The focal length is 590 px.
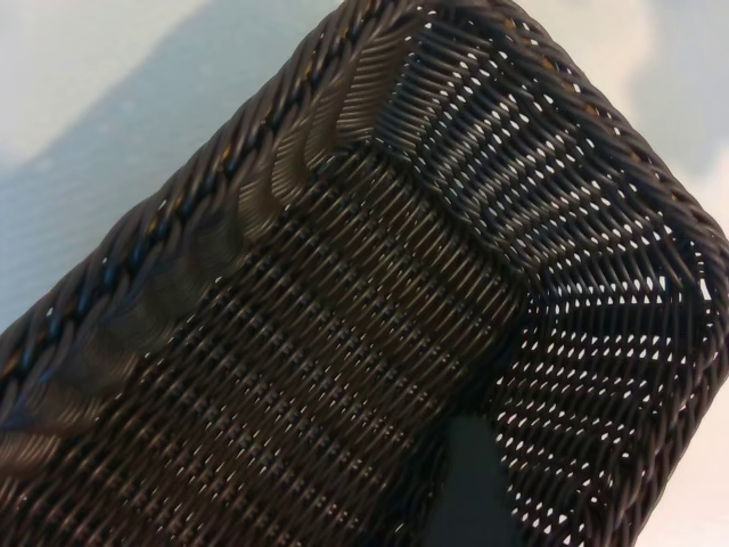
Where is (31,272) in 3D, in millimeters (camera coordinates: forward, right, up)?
(256, -147, -6)

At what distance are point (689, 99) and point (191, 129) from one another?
300 mm

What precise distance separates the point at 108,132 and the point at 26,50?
0.155 ft

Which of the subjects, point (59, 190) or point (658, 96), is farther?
point (658, 96)

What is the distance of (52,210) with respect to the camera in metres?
0.260

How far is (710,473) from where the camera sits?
0.359 m

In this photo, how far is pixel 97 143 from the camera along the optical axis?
26.8cm

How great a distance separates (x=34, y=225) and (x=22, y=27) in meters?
0.087

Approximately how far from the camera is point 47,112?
0.860 feet

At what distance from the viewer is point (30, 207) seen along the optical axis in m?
0.257

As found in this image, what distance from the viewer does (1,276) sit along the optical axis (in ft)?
0.825

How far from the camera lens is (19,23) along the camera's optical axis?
261 millimetres

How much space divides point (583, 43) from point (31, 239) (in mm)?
309

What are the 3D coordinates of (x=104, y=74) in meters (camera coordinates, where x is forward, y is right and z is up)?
(0.271, -0.122, 0.084)

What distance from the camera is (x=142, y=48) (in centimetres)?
27.7

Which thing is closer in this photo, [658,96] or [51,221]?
[51,221]

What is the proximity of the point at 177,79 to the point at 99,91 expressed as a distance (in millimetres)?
35

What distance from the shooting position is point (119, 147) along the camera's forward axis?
27.0 centimetres

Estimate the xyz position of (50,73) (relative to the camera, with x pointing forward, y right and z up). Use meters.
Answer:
(0.263, -0.142, 0.082)

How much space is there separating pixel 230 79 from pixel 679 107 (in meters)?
0.271
